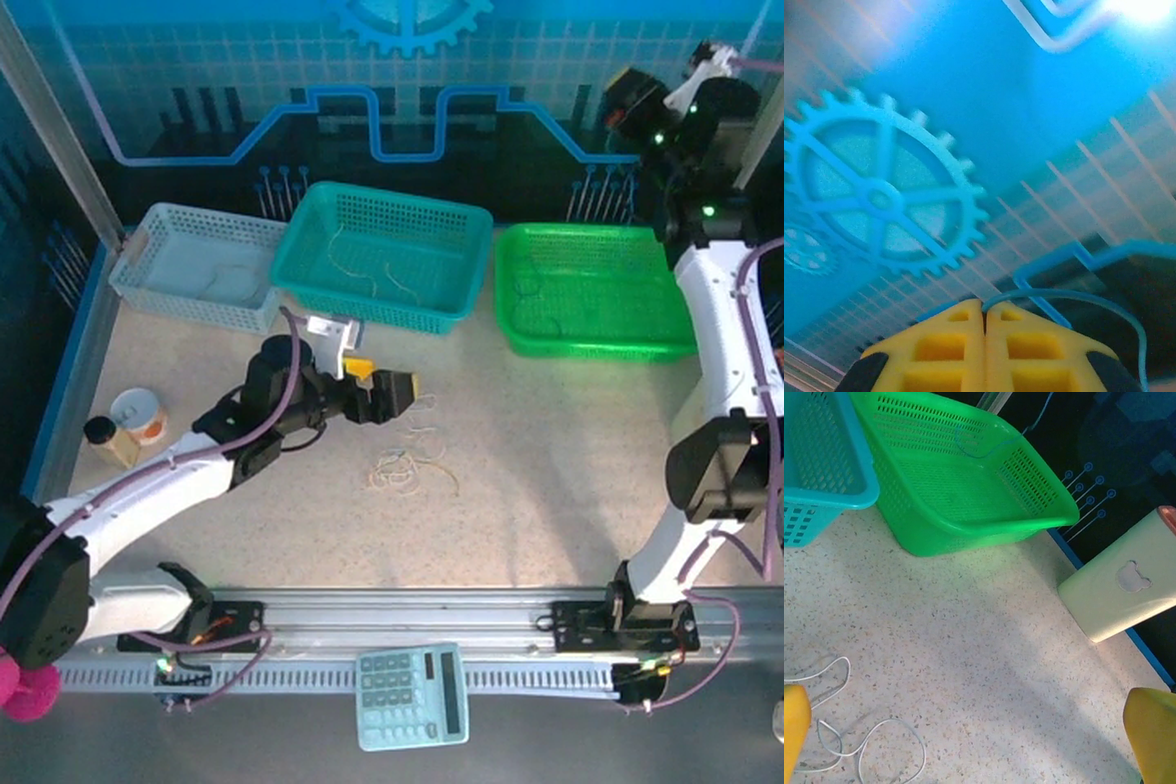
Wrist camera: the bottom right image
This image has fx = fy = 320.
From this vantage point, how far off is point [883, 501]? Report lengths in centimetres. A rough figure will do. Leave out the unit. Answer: 39
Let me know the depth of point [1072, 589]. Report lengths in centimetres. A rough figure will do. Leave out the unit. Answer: 55
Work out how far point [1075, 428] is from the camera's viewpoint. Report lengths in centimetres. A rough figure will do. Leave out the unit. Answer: 66
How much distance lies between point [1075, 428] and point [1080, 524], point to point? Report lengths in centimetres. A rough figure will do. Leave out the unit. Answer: 20
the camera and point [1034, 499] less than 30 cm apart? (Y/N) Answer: N
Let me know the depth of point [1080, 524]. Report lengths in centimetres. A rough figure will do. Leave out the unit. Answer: 70
